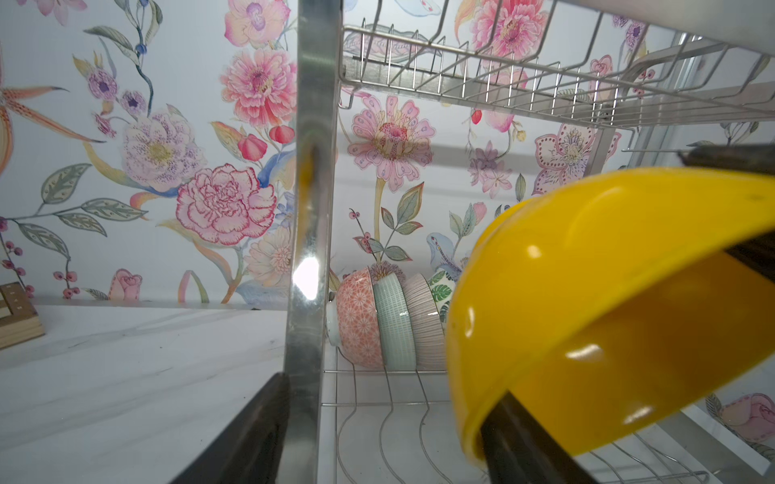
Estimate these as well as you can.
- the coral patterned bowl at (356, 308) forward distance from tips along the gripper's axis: 16.6 centimetres
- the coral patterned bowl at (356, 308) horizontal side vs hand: Left
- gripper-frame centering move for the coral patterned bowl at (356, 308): Left by 2.6 centimetres, down by 10.7 centimetres
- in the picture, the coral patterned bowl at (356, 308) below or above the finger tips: Above
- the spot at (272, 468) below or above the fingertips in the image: Below
